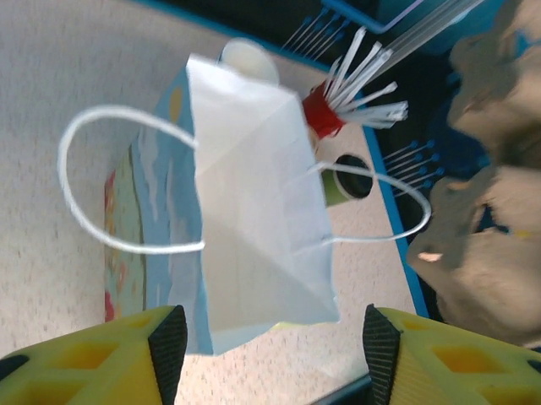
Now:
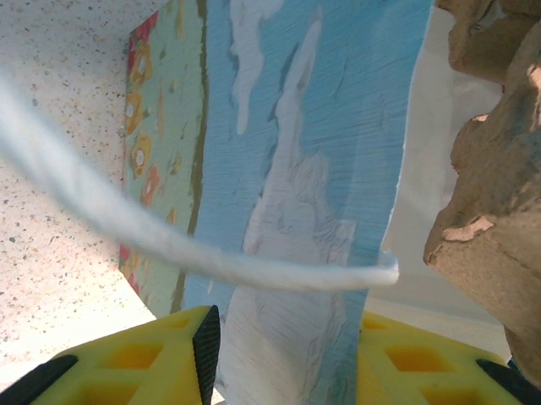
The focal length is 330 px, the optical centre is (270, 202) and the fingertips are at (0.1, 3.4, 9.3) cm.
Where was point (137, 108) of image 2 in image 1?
[110, 227]
